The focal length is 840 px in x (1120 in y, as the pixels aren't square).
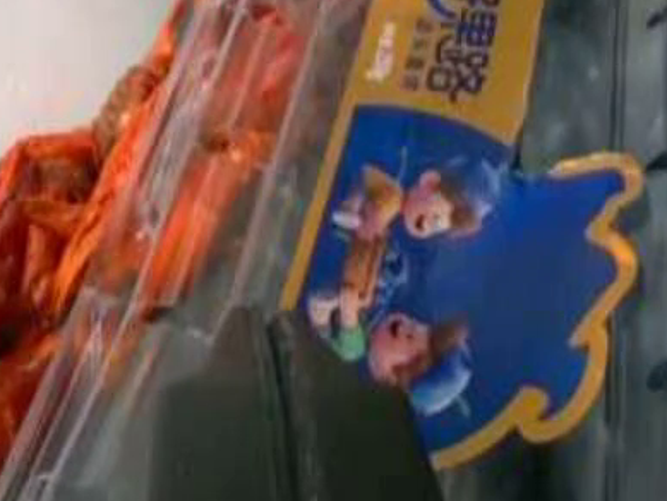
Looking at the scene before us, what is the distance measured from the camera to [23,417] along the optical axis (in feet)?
0.73

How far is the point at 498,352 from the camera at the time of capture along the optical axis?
153mm

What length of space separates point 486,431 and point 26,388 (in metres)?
0.14

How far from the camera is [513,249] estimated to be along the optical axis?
0.537 feet

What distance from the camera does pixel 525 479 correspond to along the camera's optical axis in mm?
153

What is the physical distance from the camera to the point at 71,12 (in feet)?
1.10

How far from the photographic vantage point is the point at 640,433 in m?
0.15

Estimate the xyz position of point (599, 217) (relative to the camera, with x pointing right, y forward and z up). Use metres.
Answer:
(0.047, 0.163, 0.004)

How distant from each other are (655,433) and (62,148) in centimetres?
23.3

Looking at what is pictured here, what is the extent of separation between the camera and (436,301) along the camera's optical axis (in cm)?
16.1

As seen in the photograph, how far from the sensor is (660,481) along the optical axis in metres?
0.15

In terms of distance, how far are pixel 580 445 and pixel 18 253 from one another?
0.629 ft

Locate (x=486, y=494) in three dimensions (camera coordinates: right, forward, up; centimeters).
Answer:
(2.6, 15.4, -3.3)

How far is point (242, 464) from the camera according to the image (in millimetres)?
109

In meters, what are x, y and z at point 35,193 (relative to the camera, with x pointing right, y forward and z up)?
(-0.110, 0.295, 0.016)
